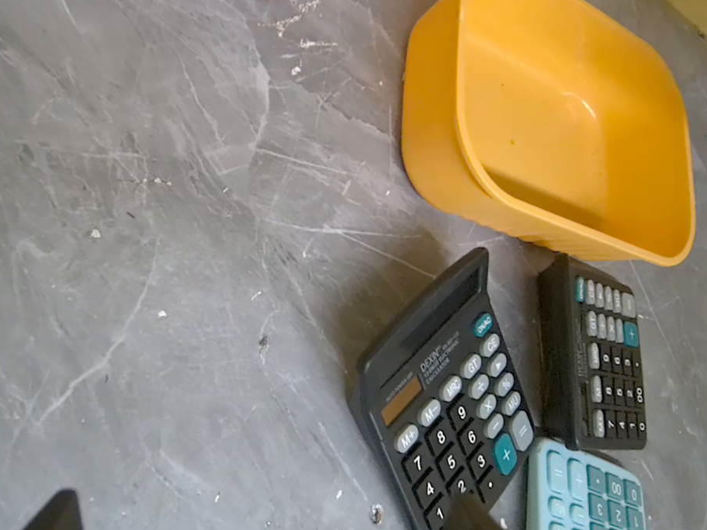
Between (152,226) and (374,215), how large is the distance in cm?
14.6

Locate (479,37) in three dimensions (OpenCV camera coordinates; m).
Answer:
(0.091, -0.163, 0.410)

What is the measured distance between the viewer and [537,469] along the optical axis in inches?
15.20

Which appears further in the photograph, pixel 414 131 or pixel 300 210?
pixel 414 131

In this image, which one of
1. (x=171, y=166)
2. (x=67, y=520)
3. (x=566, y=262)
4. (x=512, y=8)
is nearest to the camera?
(x=67, y=520)

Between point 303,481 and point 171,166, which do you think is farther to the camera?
point 303,481

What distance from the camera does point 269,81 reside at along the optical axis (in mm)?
306

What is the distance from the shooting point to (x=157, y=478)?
24.4cm

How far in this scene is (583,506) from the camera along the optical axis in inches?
15.87

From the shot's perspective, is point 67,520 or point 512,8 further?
point 512,8

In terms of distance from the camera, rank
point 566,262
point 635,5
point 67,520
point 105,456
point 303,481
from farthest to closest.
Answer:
point 635,5 > point 566,262 > point 303,481 > point 105,456 > point 67,520

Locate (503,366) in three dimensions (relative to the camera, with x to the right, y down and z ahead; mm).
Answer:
(91, 59, 365)

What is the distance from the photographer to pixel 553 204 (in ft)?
1.49

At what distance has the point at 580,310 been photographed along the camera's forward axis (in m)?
0.42

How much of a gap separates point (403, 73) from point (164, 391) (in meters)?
0.26

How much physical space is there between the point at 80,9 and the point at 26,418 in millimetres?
191

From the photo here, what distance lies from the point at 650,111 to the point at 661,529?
31.6 centimetres

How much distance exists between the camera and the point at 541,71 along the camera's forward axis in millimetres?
458

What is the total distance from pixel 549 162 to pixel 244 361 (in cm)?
30.7

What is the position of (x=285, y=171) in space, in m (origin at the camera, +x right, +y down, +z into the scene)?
(-0.042, -0.053, 0.306)

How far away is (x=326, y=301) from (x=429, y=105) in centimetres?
13.3

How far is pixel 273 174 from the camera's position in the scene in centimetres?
30.1

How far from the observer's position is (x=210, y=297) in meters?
0.27
